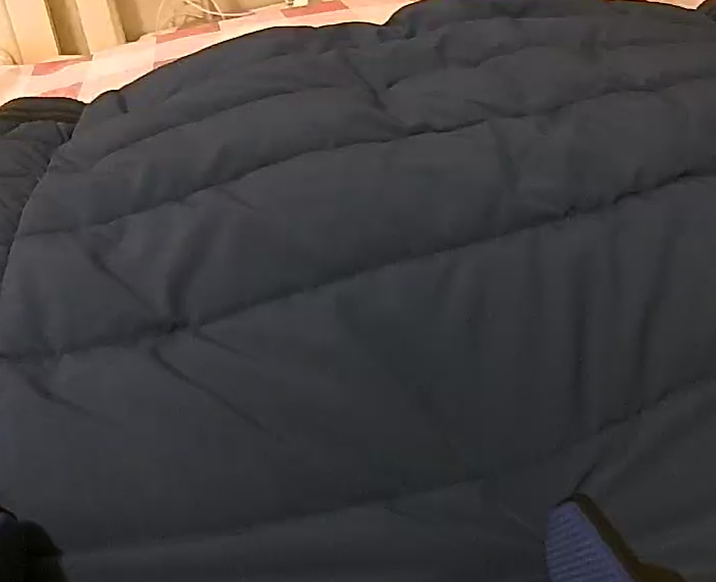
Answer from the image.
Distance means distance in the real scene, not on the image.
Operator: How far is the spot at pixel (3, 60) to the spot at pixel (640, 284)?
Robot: 115.5 cm
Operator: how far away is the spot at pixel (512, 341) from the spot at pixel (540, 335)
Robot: 0.6 cm
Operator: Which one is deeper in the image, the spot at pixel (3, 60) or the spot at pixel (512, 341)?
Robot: the spot at pixel (3, 60)
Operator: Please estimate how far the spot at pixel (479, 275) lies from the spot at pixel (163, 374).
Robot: 7.0 cm
